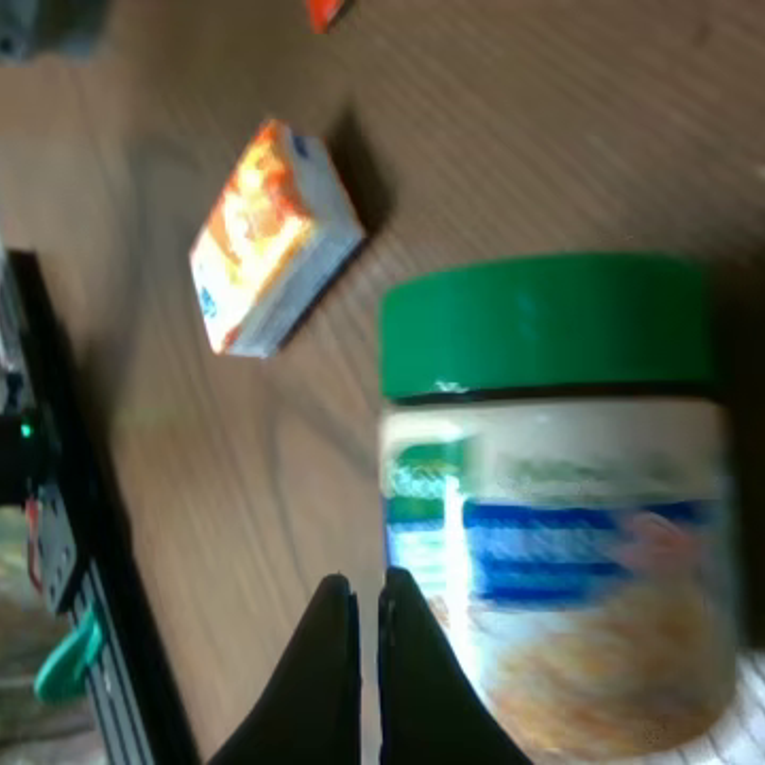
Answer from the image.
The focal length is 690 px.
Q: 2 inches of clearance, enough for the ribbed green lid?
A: Yes.
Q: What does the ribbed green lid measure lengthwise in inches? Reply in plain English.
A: 2.4 inches or so.
